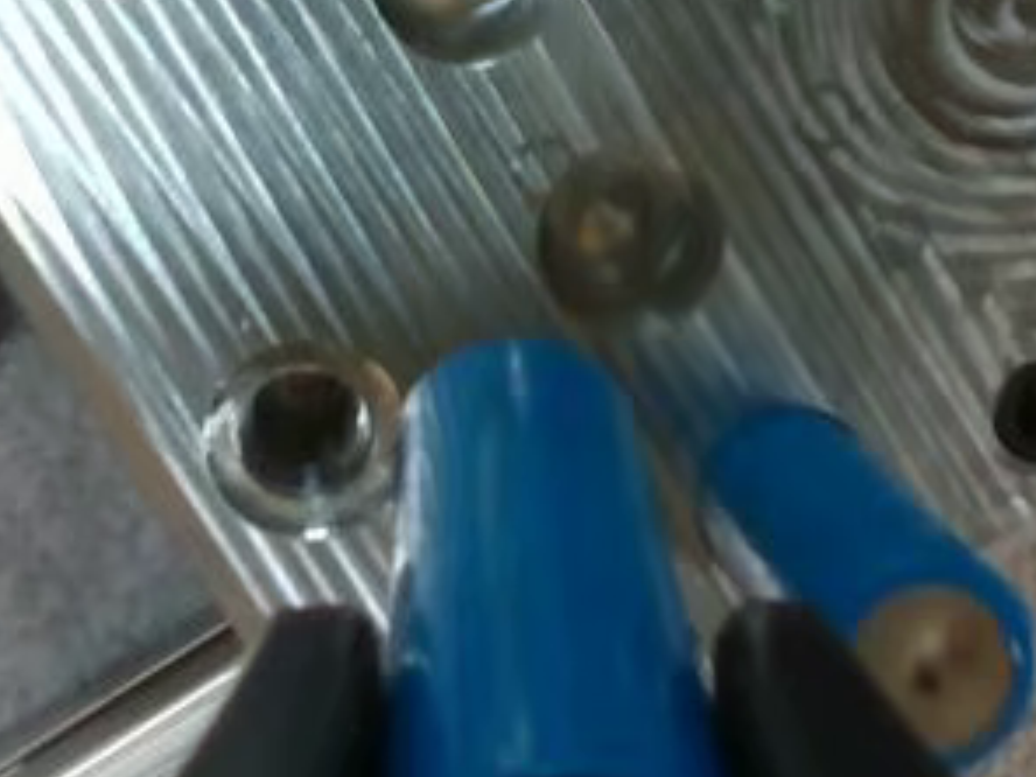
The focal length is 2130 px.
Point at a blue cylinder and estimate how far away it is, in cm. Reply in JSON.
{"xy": [544, 701], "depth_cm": 9.3}
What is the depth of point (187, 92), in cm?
20.2
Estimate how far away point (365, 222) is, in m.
0.20
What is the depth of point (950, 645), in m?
0.17
